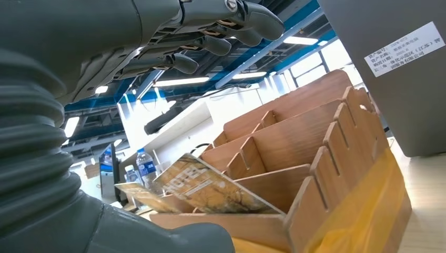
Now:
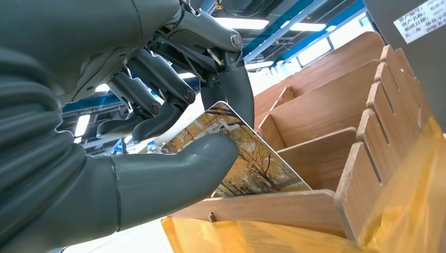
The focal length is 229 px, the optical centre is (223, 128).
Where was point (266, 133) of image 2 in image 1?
[247, 154]
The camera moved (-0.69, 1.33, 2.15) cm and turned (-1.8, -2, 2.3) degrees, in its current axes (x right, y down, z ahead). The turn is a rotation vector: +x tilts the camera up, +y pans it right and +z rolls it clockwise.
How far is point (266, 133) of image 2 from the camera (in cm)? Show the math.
In image 1: (247, 154)
Lens distortion: small
With the camera's turn undone = (247, 154) rotated by (1.8, 2, -2.3) degrees = (256, 146)
Shift in y = 146 - 133 = 13 px
Pixels from centre = 146 - 128 = 18 px
Depth = (focal length * move down - pixels from centre * move ahead) / shift = (229 * 1.33 - 18 * 2.15) / 13 = (304.57 - 38.7) / 13 = 265.87 / 13 = 20.5 cm
